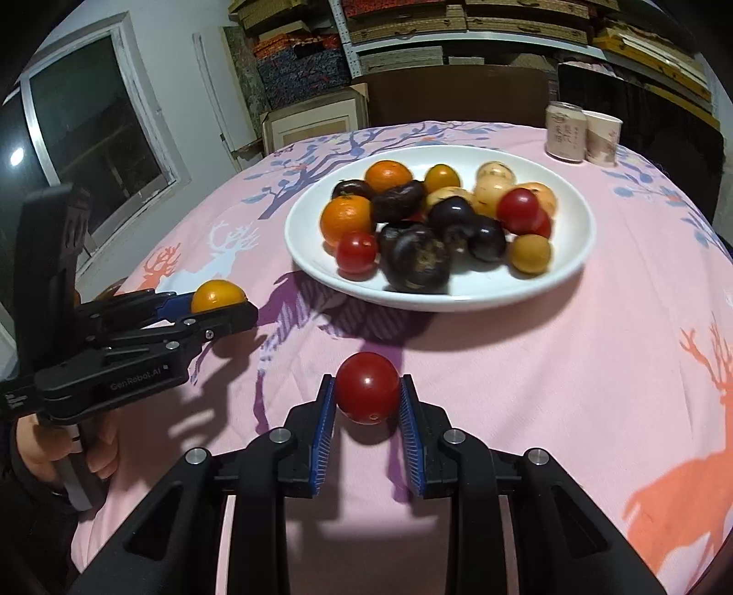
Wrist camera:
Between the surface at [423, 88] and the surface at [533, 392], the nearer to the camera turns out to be the surface at [533, 392].
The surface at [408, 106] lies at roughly 40.6 in from the camera.
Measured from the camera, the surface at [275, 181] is 16.6 in away.
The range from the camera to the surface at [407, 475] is 4.5 in.
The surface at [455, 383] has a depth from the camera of 5.5 in.
